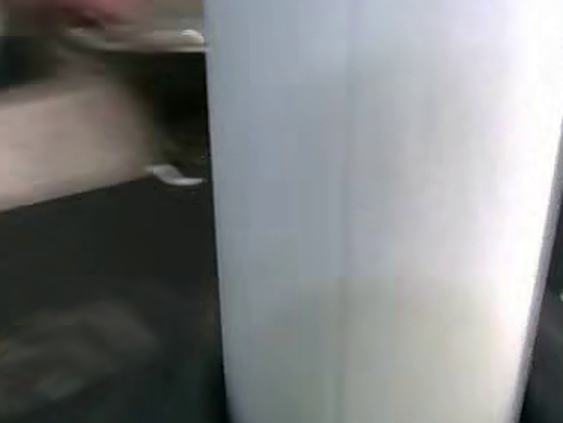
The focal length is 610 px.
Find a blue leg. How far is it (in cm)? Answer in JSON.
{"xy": [396, 255], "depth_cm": 5.7}
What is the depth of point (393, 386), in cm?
6.1
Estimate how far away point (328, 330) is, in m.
0.060
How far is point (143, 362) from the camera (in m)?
0.072
